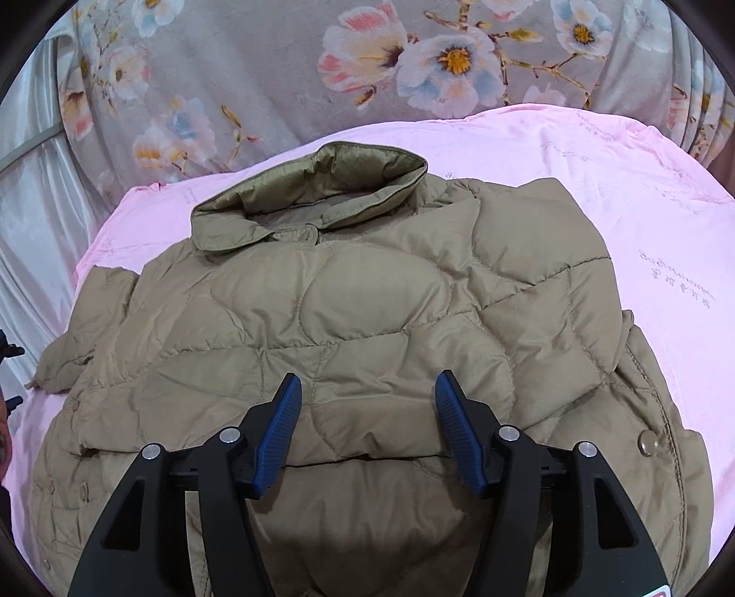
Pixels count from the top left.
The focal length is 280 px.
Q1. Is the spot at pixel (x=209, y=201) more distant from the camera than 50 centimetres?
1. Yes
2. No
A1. 2

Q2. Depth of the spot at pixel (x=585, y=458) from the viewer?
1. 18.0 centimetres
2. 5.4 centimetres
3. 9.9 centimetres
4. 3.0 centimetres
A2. 2

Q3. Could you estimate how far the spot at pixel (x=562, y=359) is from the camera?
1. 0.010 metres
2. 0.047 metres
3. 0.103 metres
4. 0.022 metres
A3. 3

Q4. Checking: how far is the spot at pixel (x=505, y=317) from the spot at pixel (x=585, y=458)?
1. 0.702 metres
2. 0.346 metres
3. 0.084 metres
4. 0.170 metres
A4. 3

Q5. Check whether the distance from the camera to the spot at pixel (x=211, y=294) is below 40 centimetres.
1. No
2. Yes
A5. 2

